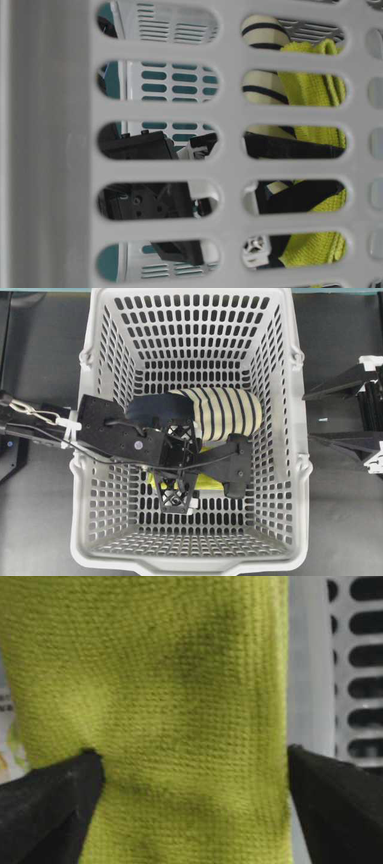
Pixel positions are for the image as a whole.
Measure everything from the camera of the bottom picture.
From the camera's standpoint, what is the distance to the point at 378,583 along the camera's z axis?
205 mm

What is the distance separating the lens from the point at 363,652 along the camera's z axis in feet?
0.700

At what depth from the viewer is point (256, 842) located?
0.142 m

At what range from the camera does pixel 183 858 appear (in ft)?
0.523
